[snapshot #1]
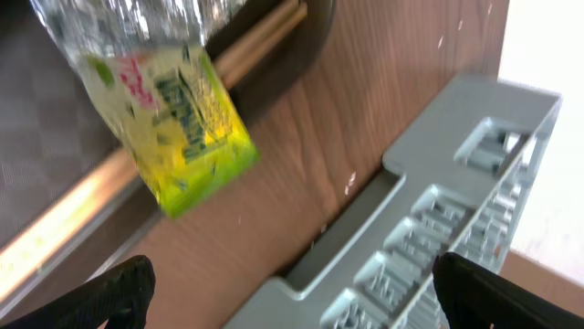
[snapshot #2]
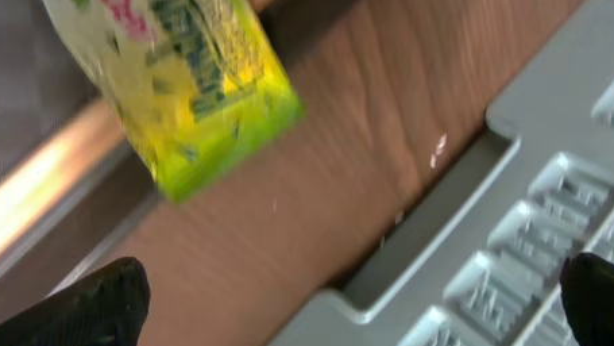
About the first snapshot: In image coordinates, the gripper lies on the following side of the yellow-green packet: right.
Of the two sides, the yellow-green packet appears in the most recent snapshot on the left.
